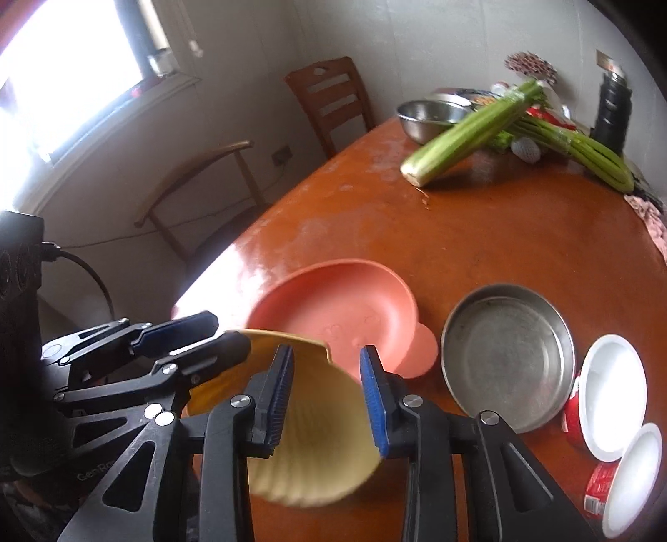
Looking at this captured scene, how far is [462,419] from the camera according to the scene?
2.76 inches

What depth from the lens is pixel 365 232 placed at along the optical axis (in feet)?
1.002

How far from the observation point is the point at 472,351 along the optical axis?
0.634ft

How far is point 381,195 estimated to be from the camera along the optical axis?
34.2 centimetres

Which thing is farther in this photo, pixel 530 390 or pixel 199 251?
pixel 199 251

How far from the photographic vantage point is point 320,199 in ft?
1.201

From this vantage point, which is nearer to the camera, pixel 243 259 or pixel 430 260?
pixel 430 260

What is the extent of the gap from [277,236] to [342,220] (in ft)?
0.293

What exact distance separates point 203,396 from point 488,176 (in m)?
0.453

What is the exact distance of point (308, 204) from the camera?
1.197ft

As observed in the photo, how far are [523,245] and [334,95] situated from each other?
1001mm

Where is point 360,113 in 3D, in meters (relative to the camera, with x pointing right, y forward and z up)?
(0.153, 1.019, 0.814)

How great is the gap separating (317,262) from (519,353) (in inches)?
9.23

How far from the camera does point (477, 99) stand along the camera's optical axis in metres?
0.466

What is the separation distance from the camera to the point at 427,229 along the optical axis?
287 mm

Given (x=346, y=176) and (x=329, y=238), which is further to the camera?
(x=346, y=176)

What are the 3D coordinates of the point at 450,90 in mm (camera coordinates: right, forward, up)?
(430, 640, 691)

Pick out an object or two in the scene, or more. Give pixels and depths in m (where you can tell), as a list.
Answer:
- pink bear-shaped plate (333, 304): 0.248 m
- black flask (613, 112)
- yellow shell-shaped plate (321, 450)
- round wooden table (479, 237): 0.263 m
- steel bowl (429, 116)
- round steel pan (505, 355): 0.182 m
